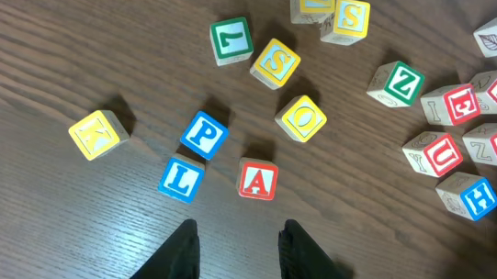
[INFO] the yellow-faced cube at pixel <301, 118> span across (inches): 1.3
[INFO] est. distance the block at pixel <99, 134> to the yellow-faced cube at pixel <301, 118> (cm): 16.3
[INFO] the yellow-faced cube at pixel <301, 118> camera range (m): 0.249
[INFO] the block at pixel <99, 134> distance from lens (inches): 9.2
